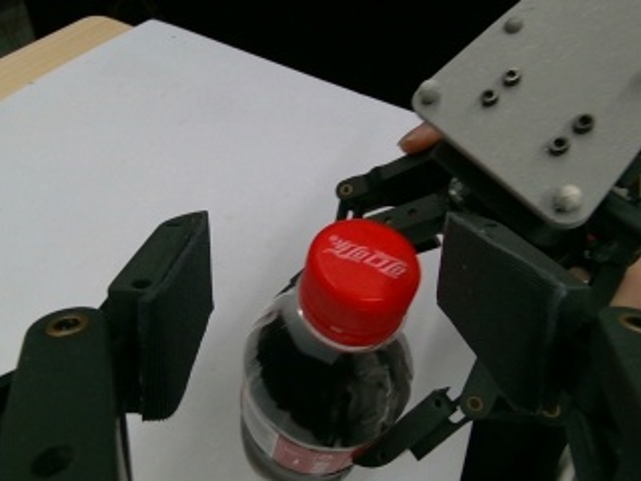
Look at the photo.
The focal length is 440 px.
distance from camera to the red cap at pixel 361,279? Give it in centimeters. 10.9 cm
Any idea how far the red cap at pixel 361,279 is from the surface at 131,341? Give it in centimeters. 5.6 cm
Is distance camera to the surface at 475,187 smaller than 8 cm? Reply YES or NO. NO
